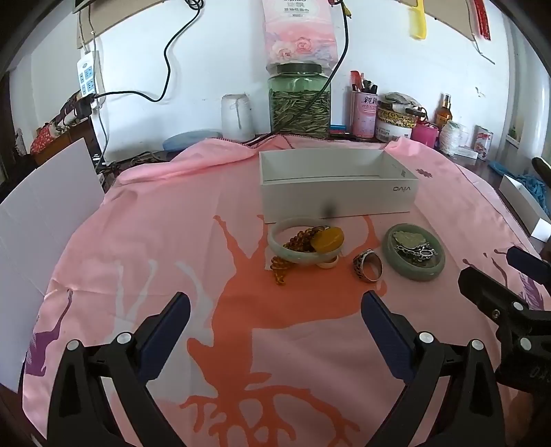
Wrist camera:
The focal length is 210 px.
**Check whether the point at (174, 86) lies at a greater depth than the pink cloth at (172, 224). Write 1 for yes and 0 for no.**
1

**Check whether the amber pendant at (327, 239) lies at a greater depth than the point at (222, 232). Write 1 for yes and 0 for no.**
0

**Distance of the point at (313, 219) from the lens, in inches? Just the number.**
8.8

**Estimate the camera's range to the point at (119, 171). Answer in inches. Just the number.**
17.1

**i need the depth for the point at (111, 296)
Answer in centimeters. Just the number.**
15.7

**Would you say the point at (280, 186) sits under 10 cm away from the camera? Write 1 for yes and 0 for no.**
0

